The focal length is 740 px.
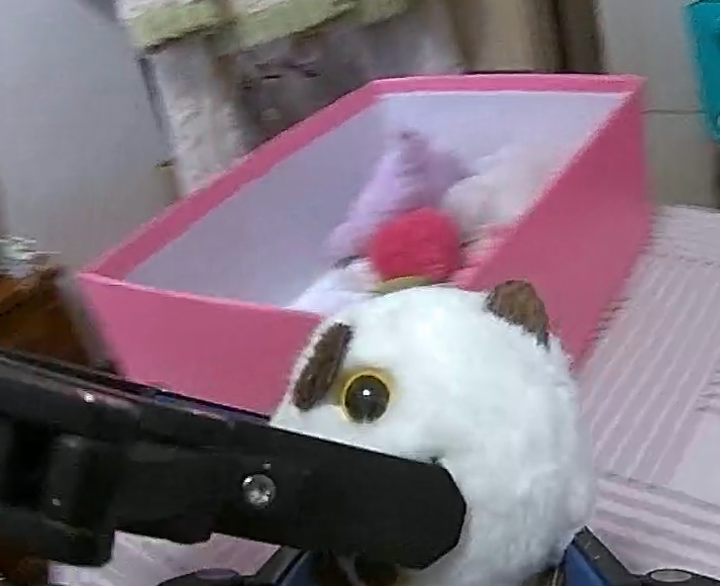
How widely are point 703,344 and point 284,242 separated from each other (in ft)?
0.88

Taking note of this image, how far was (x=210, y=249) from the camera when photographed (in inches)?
17.35

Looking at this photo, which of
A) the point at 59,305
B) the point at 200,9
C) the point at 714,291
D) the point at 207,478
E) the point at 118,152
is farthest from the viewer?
the point at 118,152

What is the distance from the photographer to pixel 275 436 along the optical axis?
0.366 feet

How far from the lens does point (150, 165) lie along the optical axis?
1.68 meters

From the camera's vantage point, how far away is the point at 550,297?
1.114 feet

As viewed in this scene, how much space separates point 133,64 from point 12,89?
0.30 meters

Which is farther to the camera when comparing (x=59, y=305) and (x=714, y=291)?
(x=59, y=305)

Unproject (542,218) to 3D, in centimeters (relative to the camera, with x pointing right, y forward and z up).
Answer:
(7.9, 32.2, 3.3)

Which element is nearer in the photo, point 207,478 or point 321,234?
point 207,478

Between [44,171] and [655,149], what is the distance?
3.930ft

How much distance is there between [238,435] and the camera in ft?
0.34

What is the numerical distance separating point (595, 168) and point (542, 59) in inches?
40.50

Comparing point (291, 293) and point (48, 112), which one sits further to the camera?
point (48, 112)

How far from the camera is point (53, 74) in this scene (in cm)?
146.4

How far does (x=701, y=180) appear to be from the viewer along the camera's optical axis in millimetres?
1117

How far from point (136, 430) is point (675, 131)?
117.6 centimetres

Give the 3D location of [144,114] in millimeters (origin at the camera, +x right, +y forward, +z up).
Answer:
(-494, 1645, 412)

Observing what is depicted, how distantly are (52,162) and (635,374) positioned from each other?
4.692ft

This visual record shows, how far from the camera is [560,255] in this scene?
34.7 cm

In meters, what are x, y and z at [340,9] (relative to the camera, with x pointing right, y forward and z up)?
(-0.036, 1.107, 0.438)

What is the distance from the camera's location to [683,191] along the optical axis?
1145 millimetres

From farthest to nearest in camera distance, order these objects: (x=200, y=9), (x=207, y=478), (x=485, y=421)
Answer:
(x=200, y=9), (x=485, y=421), (x=207, y=478)
